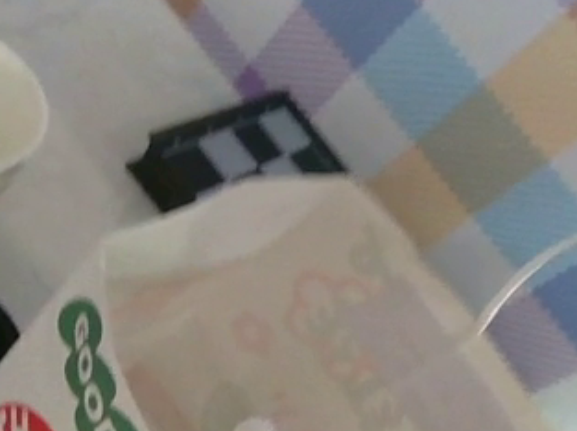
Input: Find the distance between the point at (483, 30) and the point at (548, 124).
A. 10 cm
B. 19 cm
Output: A
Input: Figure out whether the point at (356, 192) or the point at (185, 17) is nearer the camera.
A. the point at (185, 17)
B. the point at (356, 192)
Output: B
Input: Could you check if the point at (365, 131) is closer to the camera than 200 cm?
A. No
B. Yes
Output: B
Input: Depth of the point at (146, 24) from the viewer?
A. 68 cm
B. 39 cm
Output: A
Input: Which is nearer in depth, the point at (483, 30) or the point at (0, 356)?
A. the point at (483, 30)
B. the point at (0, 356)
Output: B
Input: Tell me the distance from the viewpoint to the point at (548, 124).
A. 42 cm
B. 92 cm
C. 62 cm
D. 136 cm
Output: C
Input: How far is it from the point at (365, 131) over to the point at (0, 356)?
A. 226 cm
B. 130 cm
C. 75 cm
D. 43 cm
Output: D
